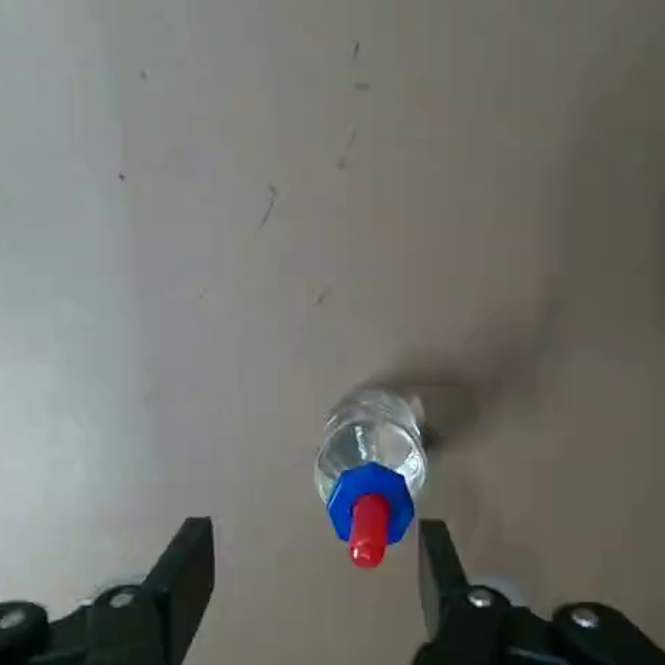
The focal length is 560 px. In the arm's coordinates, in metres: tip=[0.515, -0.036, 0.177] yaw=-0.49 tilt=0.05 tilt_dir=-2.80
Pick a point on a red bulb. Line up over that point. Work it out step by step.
Red bulb: pixel (370, 530)
Going straight down, the gripper lands at: (343, 399)
Error right in the picture ≈ 0.015 m
Error up in the picture ≈ -0.024 m
Picture right, in the arm's axes = (cos(yaw), sin(yaw)) = (cos(-0.49), sin(-0.49)) = (0.882, -0.471)
Picture up, in the arm's axes = (-sin(yaw), cos(yaw)) = (0.471, 0.882)
Move = error right × picture right + error up × picture up = 0.015 × (0.882, -0.471) + (-0.024) × (0.471, 0.882) = (0.002, -0.028) m
Target = tip + move = (0.515, -0.036) + (0.002, -0.028) = (0.517, -0.064) m
Length of the move = √(0.002² + (-0.028)²) = 0.028 m
Lined up to begin with (within 0.02 m)? 0.028 ≥ 0.02, so no
